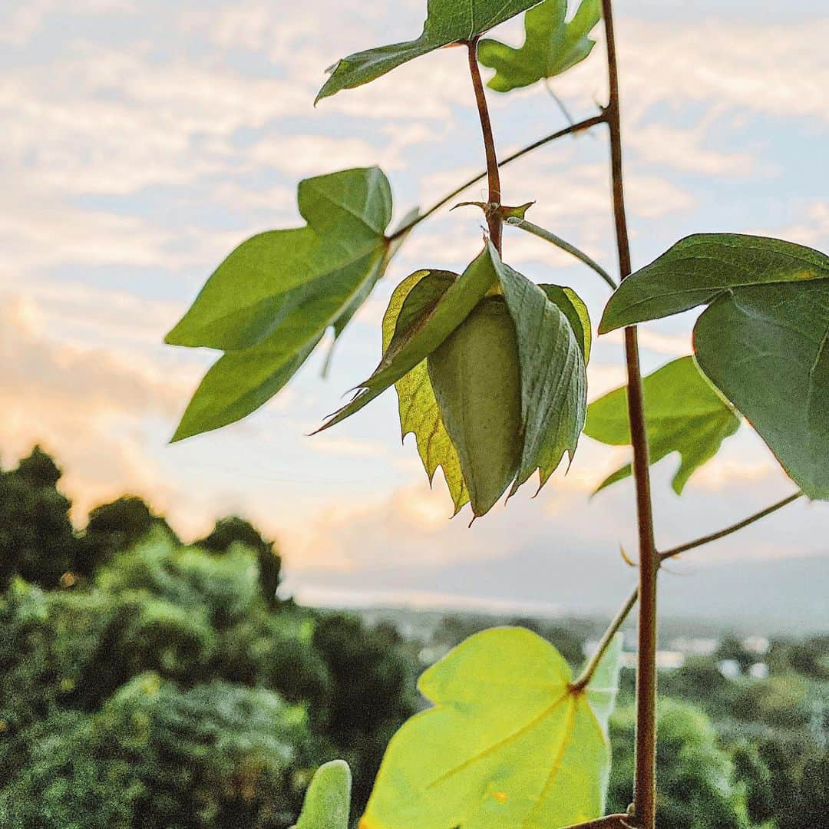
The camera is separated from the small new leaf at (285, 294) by 32.1 cm.
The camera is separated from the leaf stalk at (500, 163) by 36.6 cm.
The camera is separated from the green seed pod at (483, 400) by 31.5 cm.
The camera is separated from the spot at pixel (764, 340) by 31.8 cm.
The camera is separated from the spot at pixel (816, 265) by 33.0 cm.
